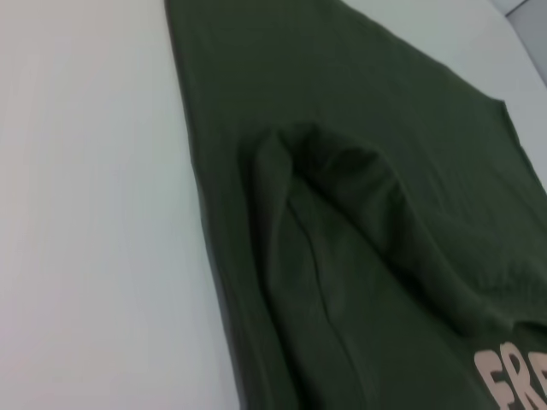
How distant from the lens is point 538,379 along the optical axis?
1.188 feet

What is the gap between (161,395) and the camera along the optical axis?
0.567ft

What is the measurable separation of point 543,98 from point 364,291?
82.9cm

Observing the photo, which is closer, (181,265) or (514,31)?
(181,265)

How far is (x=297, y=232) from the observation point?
261 mm

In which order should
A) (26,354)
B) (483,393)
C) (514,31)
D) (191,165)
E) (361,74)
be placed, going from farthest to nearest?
(514,31)
(361,74)
(483,393)
(191,165)
(26,354)

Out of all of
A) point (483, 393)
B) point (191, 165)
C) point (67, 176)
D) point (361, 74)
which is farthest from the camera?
point (361, 74)

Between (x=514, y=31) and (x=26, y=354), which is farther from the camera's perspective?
(x=514, y=31)

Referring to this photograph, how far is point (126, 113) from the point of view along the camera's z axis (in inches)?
8.97

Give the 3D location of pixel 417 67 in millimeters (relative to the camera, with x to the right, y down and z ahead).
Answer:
(153, -145, 536)

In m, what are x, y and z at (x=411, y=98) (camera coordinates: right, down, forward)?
(0.131, -0.101, 0.478)

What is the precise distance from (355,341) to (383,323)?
0.032 metres

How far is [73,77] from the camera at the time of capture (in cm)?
21.8

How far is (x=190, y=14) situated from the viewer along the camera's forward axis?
0.983ft

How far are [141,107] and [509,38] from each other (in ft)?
3.215

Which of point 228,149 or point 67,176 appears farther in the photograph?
point 228,149

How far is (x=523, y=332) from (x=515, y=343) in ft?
0.074

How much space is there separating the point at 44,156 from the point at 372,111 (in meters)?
0.274

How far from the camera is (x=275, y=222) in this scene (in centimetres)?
25.0

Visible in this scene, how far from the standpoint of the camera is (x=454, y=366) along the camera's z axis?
0.295 metres

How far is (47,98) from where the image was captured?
0.203 m

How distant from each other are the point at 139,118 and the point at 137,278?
0.078m

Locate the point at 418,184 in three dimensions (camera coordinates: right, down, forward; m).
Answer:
(0.113, -0.018, 0.392)
